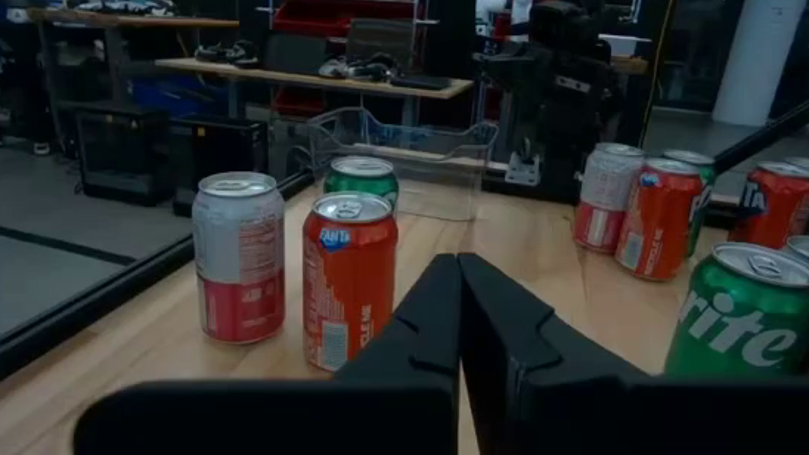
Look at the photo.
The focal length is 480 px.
From the gripper, is the red soda can at <662, 210> toward the left or right edge of the image?
Right.

Is moving left what the green can at <750, 312> must do to come in line with the stationary gripper? Return a boolean.
True

moving the gripper 200 millimeters forward: do the fingertips end up short of the red soda can at <662, 210>? Return a boolean.
True

Does the red soda can at <662, 210> lie closer to the camera than the green can at <750, 312>, or farther from it?
Farther.

